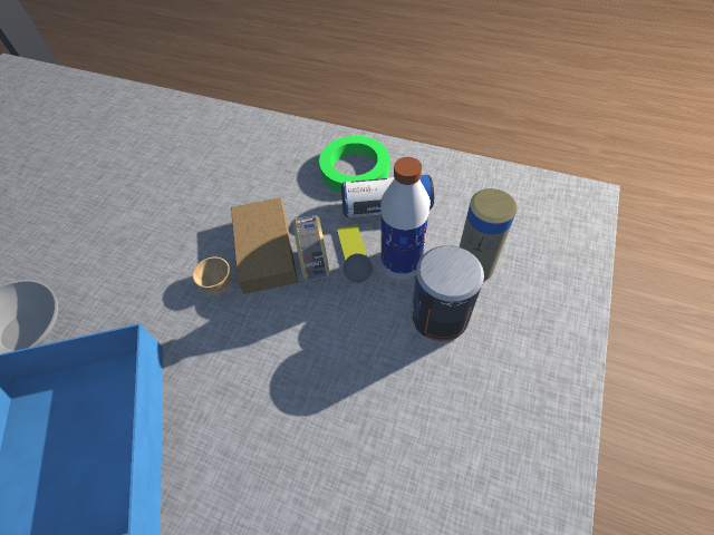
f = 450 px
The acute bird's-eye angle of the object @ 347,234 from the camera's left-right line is 77 degrees.
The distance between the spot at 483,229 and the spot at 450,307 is 10cm.
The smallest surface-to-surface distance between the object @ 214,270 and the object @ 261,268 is 1cm.
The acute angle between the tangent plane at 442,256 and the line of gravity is 90 degrees.
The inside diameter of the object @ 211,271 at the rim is 5cm.
